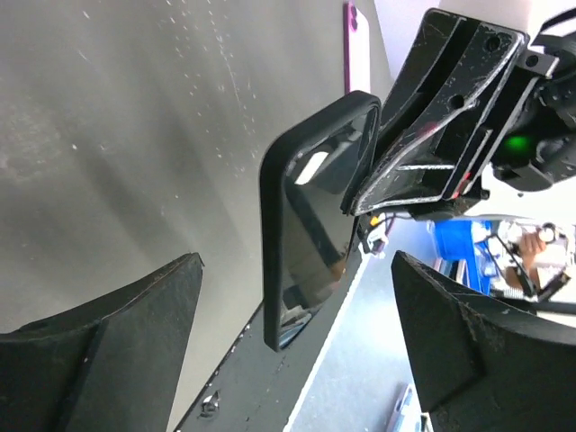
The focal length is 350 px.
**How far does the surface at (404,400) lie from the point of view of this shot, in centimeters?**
60.3 centimeters from the camera.

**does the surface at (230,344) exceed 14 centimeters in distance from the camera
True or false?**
true

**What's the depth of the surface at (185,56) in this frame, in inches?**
10.2 inches, roughly.

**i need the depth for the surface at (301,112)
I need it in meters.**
It's 0.387 meters away.

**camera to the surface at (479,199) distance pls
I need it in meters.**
Close to 0.396 meters.

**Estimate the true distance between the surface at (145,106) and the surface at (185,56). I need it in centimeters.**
5.7 centimeters or so.

